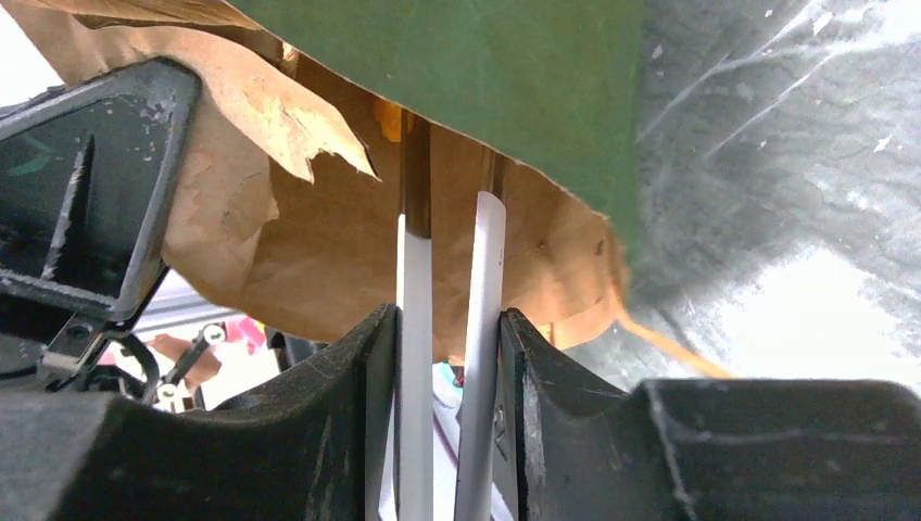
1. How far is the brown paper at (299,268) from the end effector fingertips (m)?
roughly 0.089 m
